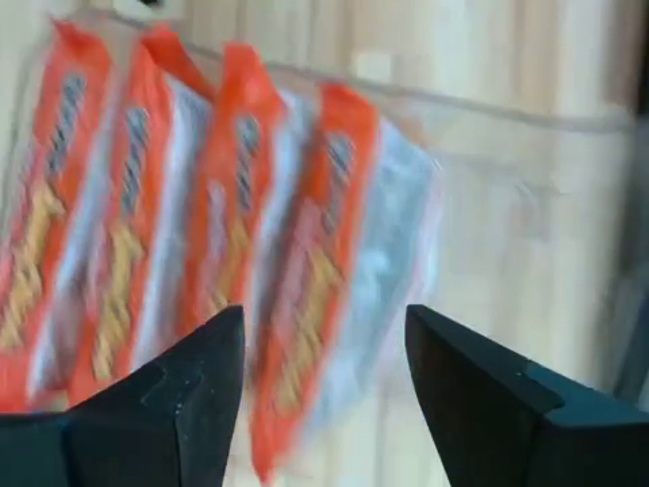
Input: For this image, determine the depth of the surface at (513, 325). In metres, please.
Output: Around 0.272 m.
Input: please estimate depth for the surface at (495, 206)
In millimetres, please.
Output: Roughly 264 mm from the viewpoint.
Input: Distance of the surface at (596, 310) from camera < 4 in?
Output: no
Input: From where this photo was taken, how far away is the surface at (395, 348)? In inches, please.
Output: Approximately 10.7 in.
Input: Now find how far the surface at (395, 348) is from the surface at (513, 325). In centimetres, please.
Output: Best guess: 7.2 cm.
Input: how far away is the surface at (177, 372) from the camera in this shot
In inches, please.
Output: 2.6 in or so.
